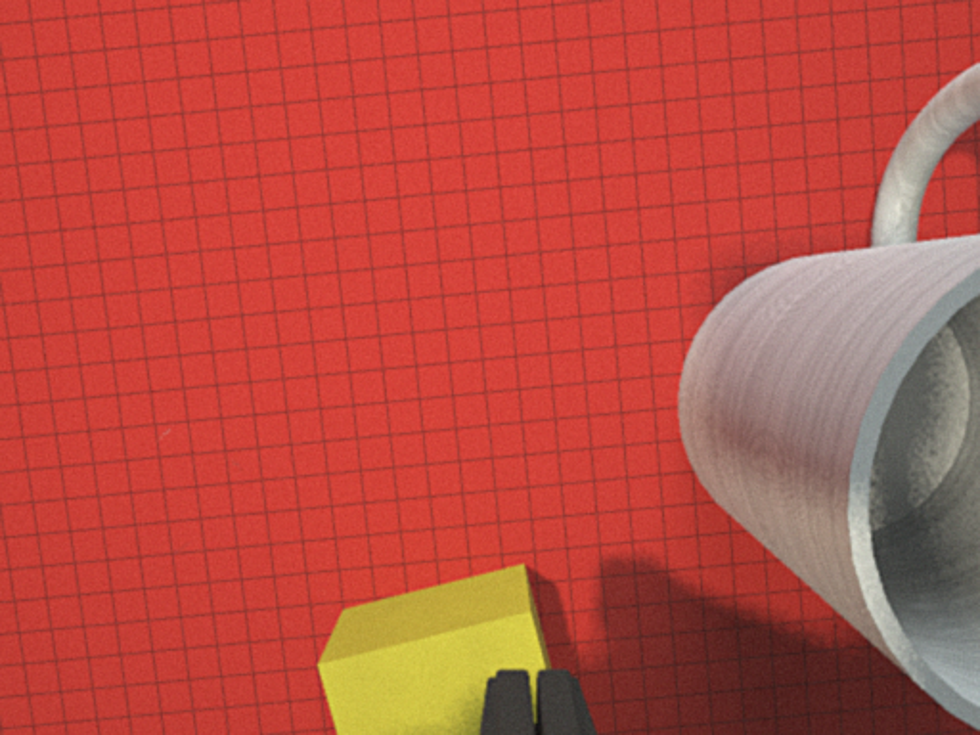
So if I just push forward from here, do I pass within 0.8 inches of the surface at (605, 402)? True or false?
False

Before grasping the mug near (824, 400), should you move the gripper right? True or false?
True

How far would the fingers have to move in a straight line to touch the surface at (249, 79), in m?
Around 0.179 metres, I'd say.

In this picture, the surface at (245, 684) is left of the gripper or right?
Confirmed: left.

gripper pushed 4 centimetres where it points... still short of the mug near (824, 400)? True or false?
False

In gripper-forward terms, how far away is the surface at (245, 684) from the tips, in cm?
About 10.2 centimetres along the axis.

